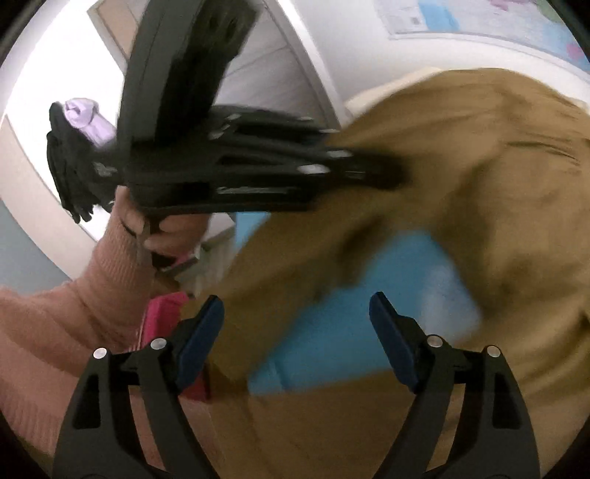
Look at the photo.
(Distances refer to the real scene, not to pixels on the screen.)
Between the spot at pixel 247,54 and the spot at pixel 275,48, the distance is 6 inches.
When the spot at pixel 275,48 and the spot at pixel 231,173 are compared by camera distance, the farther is the spot at pixel 275,48.
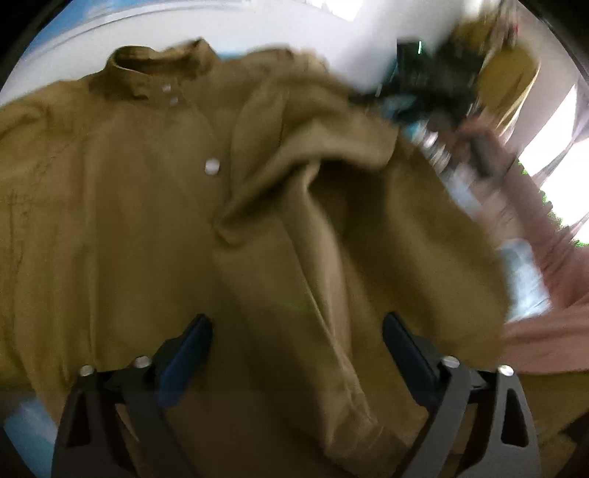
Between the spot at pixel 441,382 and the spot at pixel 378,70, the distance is 33 inches.
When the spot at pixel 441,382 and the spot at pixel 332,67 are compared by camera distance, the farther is the spot at pixel 332,67.
